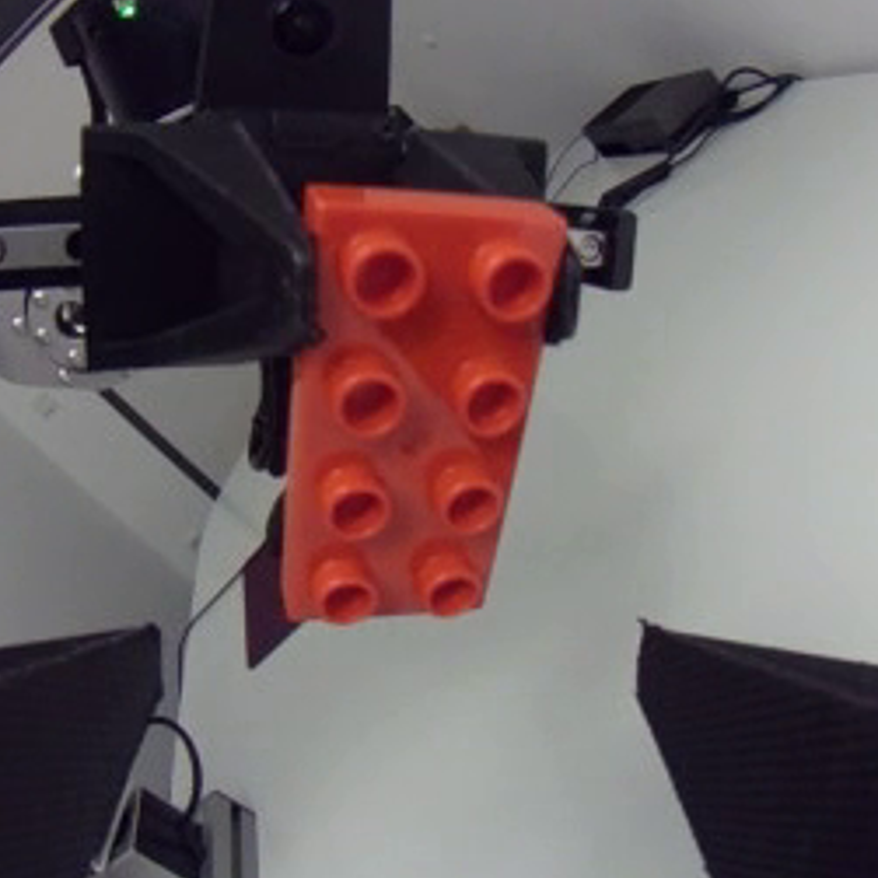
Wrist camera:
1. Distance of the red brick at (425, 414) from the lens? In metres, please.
Estimated at 0.10 m.
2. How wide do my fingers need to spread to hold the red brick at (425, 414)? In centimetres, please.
It measures about 3 cm.
